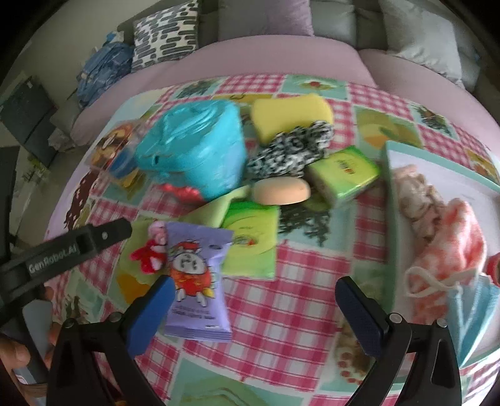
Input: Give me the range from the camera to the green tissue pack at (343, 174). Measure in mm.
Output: approx. 156 mm
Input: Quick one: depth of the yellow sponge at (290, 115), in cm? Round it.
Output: approx. 19 cm
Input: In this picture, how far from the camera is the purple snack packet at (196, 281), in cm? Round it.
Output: approx. 14 cm
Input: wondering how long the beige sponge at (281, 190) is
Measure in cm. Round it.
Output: approx. 5 cm
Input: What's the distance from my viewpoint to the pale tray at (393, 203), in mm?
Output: approx. 132 mm
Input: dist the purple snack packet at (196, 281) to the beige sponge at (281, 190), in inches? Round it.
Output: approx. 4 in
